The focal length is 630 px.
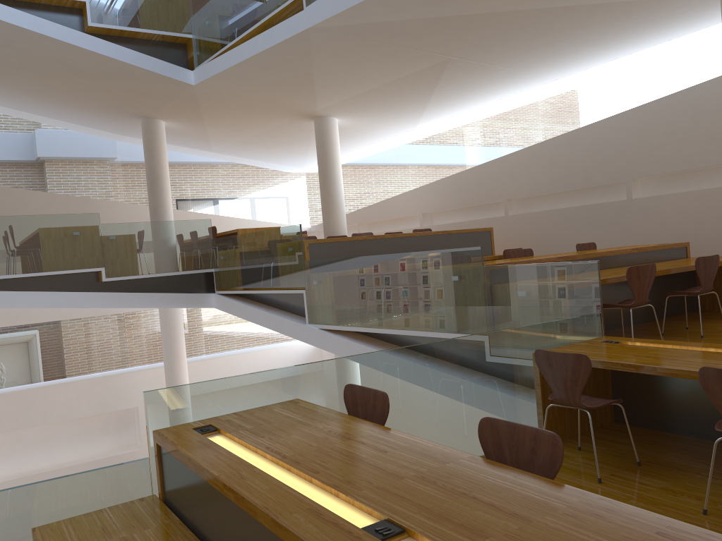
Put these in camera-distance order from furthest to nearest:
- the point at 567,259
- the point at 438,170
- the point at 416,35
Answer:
the point at 438,170 → the point at 416,35 → the point at 567,259

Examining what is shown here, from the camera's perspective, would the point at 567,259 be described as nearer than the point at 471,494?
No

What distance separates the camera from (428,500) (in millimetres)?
1828

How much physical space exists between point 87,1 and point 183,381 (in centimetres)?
671

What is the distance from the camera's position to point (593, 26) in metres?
7.14

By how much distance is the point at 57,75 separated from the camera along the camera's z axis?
32.4ft

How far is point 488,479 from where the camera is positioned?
1952mm

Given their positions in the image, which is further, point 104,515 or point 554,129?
point 554,129

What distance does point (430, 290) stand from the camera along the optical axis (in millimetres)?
5875

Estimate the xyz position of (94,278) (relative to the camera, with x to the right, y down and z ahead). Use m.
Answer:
(-3.81, 0.11, 8.94)

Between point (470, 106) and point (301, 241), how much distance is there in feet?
14.5

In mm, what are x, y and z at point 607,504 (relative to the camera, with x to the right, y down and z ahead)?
(667, 634, 1695)

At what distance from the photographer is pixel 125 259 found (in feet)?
29.3

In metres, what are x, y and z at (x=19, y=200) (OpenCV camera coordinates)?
(-6.64, -1.36, 12.15)

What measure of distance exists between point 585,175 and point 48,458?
11.5 metres

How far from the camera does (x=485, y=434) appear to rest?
2.32 meters

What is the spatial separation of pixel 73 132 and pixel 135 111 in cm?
242

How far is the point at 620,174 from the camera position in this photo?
833 cm

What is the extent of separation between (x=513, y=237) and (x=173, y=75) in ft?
19.0

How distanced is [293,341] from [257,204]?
11.4 feet

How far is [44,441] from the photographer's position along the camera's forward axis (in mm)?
12661

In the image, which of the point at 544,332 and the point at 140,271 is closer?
the point at 544,332

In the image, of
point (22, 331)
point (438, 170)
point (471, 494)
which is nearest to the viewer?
point (471, 494)
